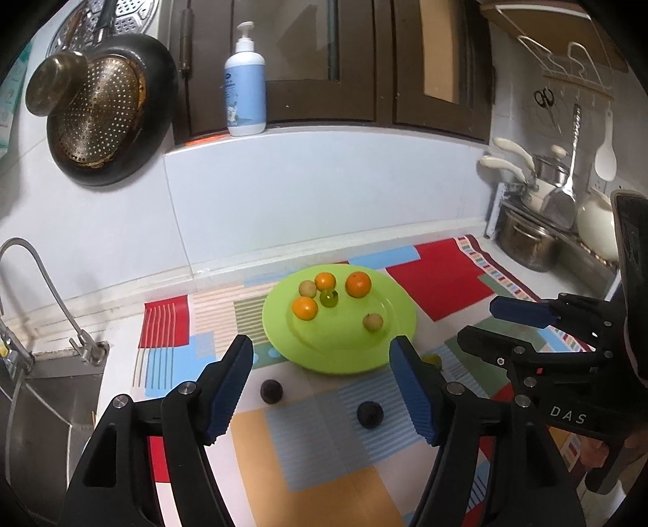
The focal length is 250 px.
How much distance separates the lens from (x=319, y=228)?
42.0cm

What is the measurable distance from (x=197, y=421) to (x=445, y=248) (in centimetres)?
54.9

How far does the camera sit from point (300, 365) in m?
0.272

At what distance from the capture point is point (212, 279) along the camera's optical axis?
0.382 m

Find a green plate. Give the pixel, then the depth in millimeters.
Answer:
(280, 324), 328 millimeters

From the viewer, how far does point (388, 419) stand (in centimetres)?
22.8

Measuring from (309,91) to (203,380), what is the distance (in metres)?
0.437

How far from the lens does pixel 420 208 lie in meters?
0.474

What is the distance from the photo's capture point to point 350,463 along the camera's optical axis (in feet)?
0.622

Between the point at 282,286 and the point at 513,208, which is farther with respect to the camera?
the point at 513,208

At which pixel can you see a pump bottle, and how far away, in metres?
(245, 93), 0.263 metres

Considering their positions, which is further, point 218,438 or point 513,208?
point 513,208

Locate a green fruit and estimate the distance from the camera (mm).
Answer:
(329,298), 357 mm

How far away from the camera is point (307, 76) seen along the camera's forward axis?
0.331 metres

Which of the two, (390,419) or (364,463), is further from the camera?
(390,419)

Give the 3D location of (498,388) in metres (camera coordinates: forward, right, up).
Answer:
(0.237, 0.229, -0.147)

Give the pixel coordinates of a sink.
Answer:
(48, 389)

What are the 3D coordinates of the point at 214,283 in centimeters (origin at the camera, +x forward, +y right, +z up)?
(38.5, -17.7, -1.3)

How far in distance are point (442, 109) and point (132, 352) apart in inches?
29.96

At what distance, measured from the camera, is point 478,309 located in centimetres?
35.9

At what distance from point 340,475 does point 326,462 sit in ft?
0.065
